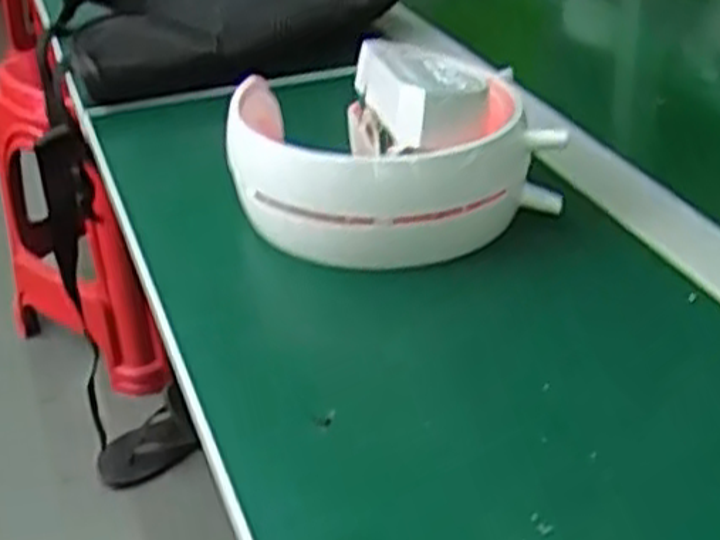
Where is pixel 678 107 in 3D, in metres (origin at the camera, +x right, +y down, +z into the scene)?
(0.362, -0.185, 1.101)

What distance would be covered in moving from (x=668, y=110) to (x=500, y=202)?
0.674 m

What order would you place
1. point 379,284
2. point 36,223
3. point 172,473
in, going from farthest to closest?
point 36,223
point 172,473
point 379,284

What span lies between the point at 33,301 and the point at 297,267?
1.113 meters

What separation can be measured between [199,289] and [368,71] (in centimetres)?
18.0

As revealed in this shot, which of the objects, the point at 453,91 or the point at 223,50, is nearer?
the point at 453,91

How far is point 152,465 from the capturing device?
133.7 cm

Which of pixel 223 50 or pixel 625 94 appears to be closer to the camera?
pixel 223 50

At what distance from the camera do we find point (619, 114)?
3.681ft

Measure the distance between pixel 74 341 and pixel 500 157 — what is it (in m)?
1.193

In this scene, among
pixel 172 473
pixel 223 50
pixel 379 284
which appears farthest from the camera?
pixel 172 473

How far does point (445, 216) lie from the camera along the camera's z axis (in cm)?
48.7

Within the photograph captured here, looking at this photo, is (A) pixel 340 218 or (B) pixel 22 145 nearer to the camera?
(A) pixel 340 218

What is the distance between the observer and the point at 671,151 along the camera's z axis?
3.674 ft

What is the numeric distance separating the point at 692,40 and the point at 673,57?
0.028 metres

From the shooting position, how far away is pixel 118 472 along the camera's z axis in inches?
51.84

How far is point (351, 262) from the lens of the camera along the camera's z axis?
49.6 centimetres

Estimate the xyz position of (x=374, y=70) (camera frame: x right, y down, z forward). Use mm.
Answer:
(8, -114, 561)

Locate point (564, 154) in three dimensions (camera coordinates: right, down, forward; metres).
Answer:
(0.104, -0.059, 0.492)

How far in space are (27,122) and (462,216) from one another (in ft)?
3.352

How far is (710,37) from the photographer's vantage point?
1.066 metres

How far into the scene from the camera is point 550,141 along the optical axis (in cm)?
49.8

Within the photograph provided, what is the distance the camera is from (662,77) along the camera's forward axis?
1.118m
